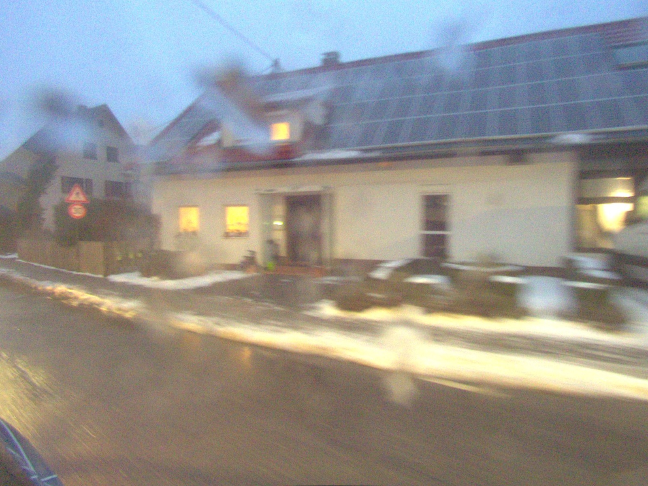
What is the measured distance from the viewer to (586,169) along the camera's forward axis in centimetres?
1037

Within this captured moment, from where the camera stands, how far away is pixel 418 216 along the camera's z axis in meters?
12.2

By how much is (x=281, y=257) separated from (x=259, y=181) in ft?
9.05

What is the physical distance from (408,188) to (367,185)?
4.35ft

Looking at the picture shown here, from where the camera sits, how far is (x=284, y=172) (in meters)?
14.0

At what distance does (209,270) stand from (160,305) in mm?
6088

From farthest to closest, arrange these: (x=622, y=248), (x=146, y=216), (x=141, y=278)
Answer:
(x=146, y=216)
(x=141, y=278)
(x=622, y=248)

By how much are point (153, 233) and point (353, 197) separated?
10.2m

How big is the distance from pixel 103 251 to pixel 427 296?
1259cm

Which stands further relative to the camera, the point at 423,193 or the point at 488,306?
the point at 423,193

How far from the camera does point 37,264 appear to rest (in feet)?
70.3

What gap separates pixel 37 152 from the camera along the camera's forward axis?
3065cm

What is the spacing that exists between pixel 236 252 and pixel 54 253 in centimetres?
1017

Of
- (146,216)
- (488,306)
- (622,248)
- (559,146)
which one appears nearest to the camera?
(488,306)

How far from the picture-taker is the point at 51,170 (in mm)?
28566

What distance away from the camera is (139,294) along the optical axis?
35.1 ft

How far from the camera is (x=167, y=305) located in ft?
29.2

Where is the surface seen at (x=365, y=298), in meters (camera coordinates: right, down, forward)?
(0.71, 0.91, 6.80)

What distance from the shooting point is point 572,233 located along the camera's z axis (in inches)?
417

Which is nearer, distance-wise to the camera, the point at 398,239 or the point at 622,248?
the point at 622,248

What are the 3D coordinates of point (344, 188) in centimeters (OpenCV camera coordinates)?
(67, -171, 1312)

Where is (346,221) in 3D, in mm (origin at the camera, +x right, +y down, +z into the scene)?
(747, -688, 13109)

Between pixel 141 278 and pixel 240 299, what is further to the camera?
pixel 141 278
